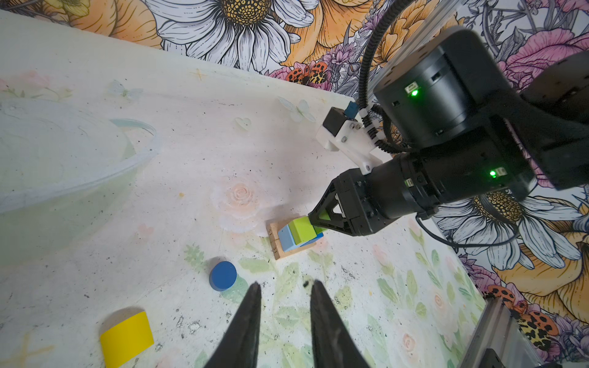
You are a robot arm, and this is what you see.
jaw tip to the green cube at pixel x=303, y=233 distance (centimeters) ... 19
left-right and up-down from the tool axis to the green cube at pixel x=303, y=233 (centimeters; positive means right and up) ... [3, -10]
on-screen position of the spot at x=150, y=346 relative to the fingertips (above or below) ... below
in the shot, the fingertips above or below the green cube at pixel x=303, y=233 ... below
